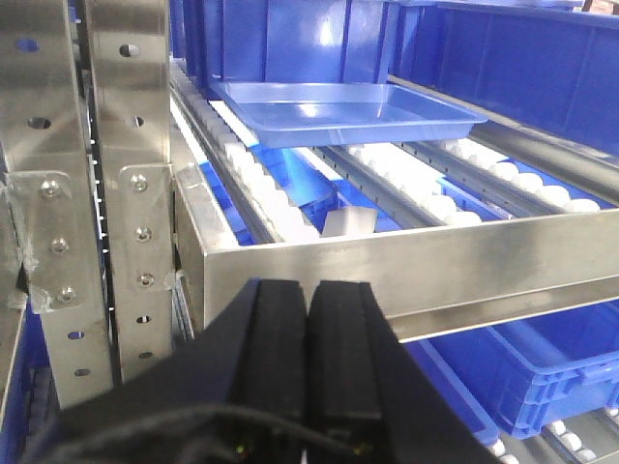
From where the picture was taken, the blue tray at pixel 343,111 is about 744 mm away.
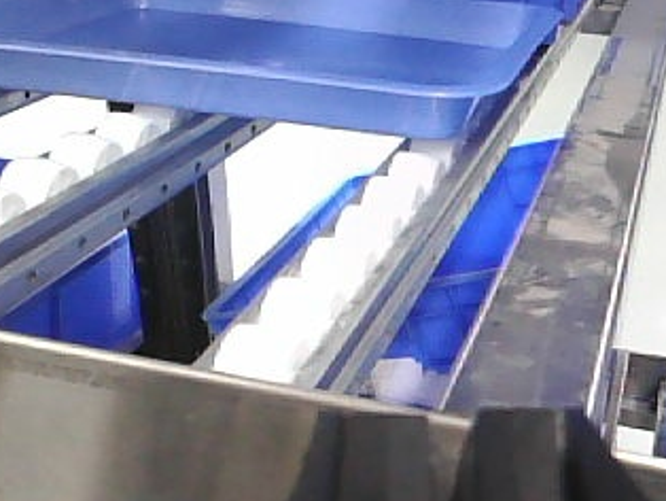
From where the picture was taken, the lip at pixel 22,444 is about 296 mm away.
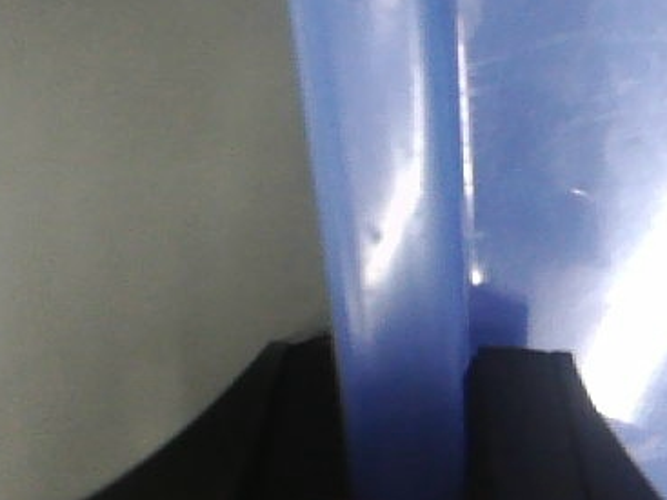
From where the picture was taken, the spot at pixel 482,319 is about 126 mm away.
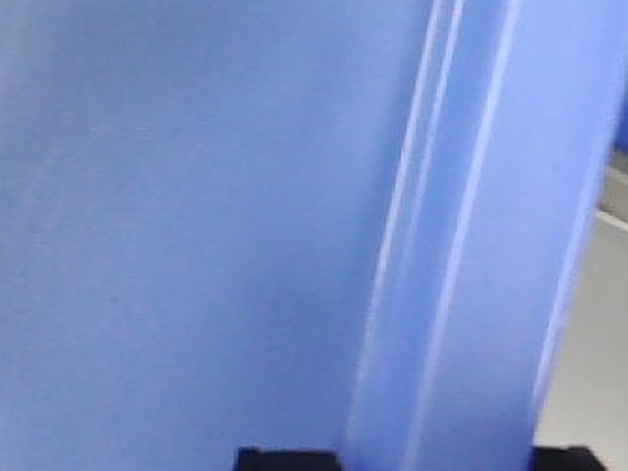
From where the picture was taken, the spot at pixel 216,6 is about 176 mm away.
